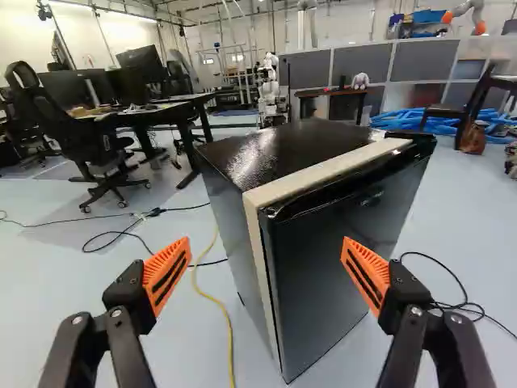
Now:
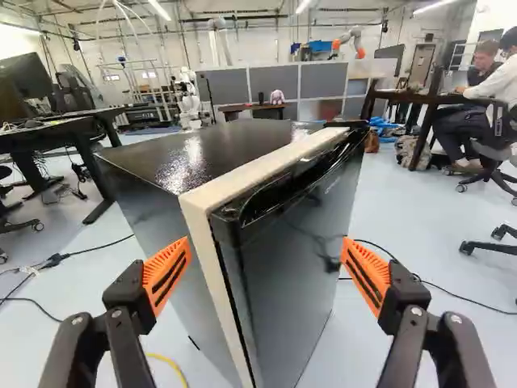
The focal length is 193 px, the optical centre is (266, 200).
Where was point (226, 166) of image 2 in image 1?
[279, 172]
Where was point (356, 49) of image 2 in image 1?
[475, 23]
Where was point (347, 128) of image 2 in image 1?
[409, 141]
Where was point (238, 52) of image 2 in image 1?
[327, 29]
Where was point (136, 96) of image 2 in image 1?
[224, 79]
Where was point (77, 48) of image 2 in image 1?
[182, 34]
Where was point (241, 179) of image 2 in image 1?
[285, 186]
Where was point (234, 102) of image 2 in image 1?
[312, 86]
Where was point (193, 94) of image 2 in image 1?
[273, 79]
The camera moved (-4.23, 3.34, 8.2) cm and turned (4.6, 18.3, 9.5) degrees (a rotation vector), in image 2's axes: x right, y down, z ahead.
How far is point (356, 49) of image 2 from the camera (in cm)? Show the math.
Match in image 1: (475, 23)
Lens distortion: too large to triangulate
Estimated depth ≈ 334.6 cm
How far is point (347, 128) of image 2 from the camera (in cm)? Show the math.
Match in image 1: (409, 141)
Lens distortion: small
With the camera's turn undone = (409, 141) rotated by (-4.6, -18.3, -9.5) degrees = (320, 151)
Disparity in x = 320 - 347 = -27 px
Pixels from centre = 320 - 266 = 54 px
Depth = (focal length · move right - pixels from centre · move ahead) / disparity = (193 · (-4.23) - 54 · 8.2) / (-27) = (-816.39 - 442.8) / (-27) = -1259.19 / (-27) = 46.6 cm
